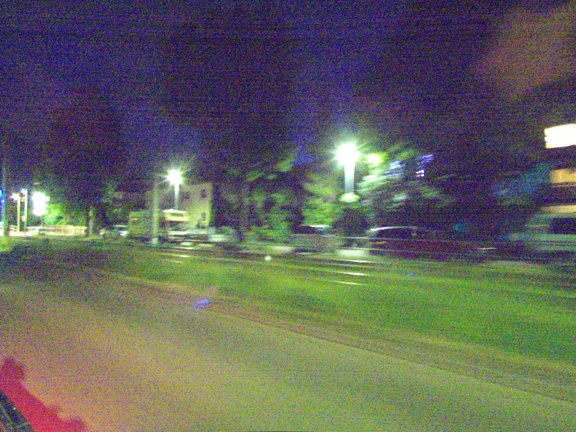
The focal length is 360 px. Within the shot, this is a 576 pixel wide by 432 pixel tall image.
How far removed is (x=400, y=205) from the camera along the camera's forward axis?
2055cm

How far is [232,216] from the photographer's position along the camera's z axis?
31.7 metres

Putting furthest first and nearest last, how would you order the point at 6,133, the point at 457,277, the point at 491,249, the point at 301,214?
the point at 301,214 → the point at 6,133 → the point at 491,249 → the point at 457,277

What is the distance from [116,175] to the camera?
3490 centimetres

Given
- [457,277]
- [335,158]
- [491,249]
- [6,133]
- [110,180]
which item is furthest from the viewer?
[110,180]

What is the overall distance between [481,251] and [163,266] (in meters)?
10.9

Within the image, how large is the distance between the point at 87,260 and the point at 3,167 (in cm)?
1283

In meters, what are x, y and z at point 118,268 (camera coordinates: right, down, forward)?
(-4.53, 1.36, 9.46)

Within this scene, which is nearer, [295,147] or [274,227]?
[295,147]

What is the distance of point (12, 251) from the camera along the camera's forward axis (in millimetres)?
15356

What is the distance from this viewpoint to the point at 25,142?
19494 millimetres

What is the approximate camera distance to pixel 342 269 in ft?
36.8

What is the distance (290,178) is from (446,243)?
1145 inches

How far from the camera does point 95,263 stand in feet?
34.2

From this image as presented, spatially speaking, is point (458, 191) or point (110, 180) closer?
point (458, 191)

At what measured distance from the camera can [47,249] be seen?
13468 millimetres

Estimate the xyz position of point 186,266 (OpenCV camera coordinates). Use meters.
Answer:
(-2.61, 1.25, 9.16)

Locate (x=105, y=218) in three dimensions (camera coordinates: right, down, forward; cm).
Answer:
(-2583, 38, 5018)

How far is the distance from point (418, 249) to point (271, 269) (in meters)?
6.25

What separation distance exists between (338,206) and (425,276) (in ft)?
62.9

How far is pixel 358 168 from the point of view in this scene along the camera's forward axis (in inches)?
1203

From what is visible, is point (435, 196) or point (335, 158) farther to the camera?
point (335, 158)

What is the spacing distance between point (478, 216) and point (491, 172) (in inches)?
91.7
